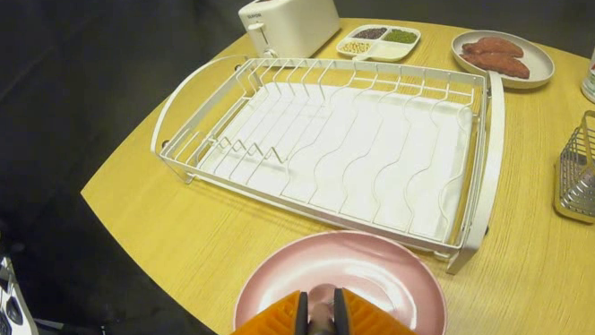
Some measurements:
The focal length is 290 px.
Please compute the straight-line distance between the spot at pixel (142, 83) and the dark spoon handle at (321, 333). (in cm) ~104.3 cm
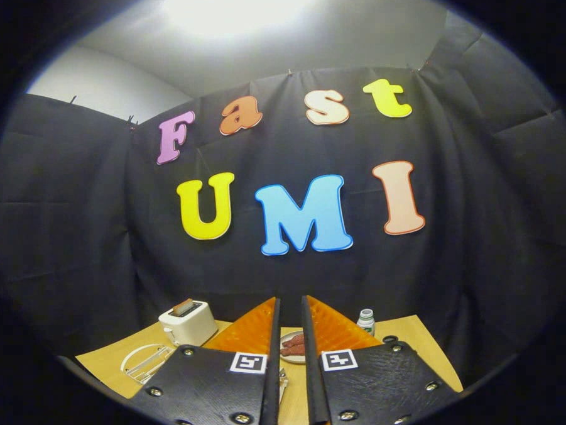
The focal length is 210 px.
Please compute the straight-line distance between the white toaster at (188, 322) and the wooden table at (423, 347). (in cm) ~74.3 cm
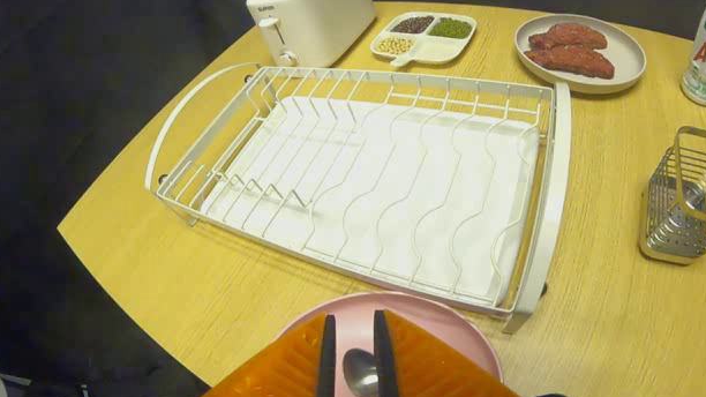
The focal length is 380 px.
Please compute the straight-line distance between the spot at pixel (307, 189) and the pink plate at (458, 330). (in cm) ~23.5 cm
